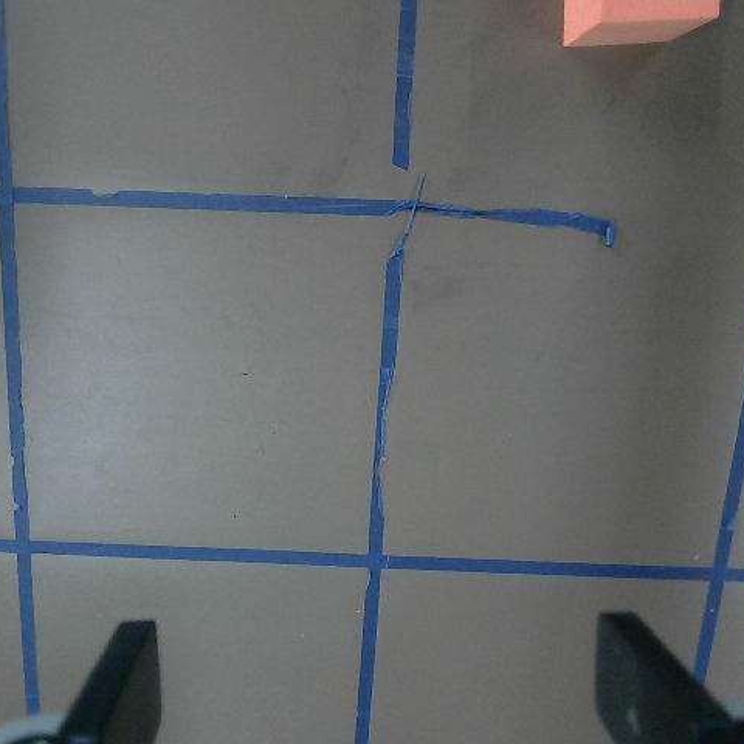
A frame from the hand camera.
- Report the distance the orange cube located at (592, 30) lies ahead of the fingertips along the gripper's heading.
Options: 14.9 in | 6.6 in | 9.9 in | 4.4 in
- 9.9 in
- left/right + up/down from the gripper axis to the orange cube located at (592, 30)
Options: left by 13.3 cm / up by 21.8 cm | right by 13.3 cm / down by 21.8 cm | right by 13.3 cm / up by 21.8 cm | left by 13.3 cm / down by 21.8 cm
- right by 13.3 cm / up by 21.8 cm
